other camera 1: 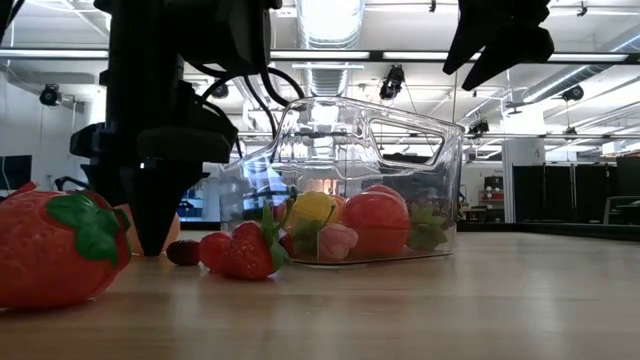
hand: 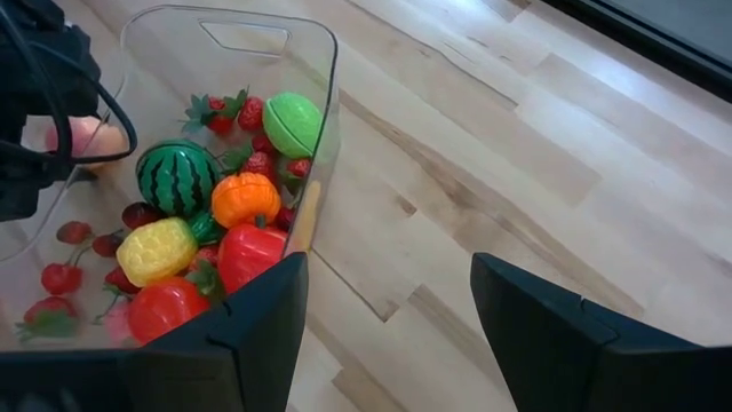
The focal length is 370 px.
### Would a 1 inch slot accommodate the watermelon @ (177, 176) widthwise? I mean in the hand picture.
no

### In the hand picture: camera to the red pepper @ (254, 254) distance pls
Estimated at 10.1 inches.

